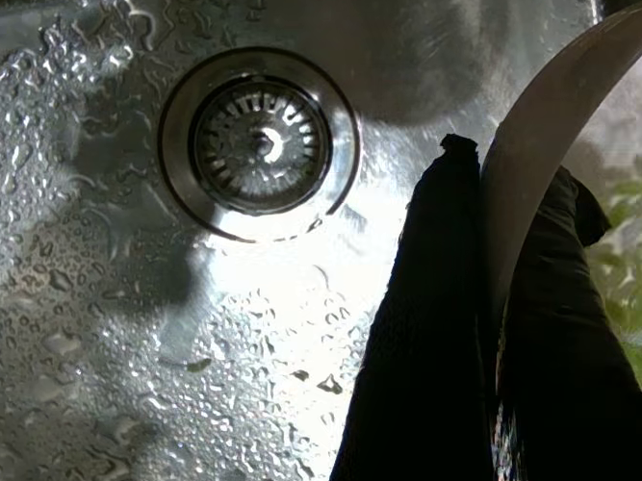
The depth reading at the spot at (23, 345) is 39.4 centimeters.
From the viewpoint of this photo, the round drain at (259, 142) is 38.1 centimeters away.
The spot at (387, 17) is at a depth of 36.6 centimeters.
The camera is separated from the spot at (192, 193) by 38.5 centimeters.
